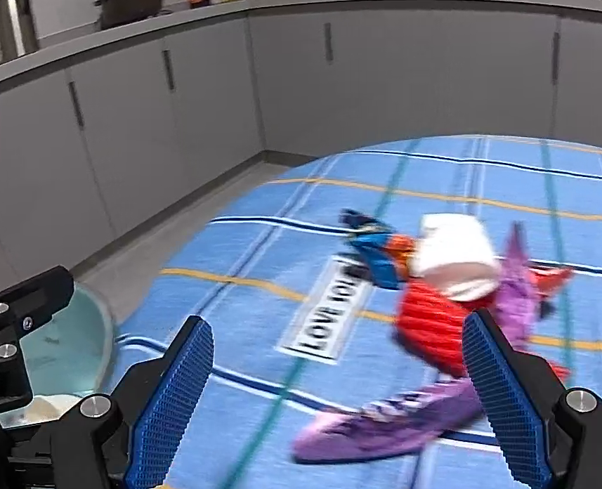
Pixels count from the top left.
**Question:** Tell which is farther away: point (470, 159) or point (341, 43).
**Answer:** Point (341, 43).

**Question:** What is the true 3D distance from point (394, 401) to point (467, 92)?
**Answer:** 1.36 m.

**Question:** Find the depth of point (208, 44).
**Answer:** 1.55 m.

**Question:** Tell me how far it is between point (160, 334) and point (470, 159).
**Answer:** 0.36 m.

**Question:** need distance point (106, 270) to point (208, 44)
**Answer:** 0.94 m.

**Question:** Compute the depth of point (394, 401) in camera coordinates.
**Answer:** 0.18 m.

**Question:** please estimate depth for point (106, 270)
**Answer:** 1.45 m.

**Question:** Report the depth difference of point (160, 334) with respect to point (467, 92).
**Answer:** -1.04 m.

